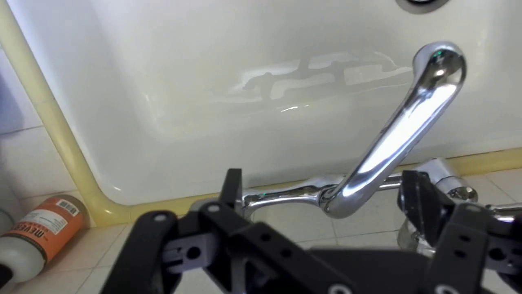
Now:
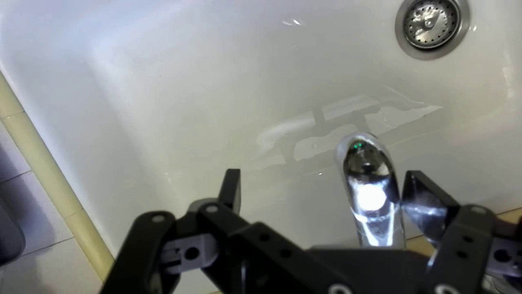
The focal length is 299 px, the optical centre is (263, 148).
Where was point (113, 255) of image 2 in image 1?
[82, 151]
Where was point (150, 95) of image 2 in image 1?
out of view
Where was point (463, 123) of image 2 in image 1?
hidden
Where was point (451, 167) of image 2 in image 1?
hidden
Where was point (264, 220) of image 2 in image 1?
[233, 145]
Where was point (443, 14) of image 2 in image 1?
out of view
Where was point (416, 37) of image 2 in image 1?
out of view
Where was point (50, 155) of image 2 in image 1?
[23, 36]
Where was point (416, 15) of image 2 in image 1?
out of view
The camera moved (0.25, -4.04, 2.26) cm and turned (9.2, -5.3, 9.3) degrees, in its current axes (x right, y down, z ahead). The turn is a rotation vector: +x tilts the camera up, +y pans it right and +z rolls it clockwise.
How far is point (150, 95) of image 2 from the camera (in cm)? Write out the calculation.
Match in image 1: out of view, so can't triangulate
Depth by eye ≈ 53.9 cm
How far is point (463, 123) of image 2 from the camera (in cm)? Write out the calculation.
Match in image 1: hidden, so can't triangulate
Depth by eye ≈ 50.1 cm
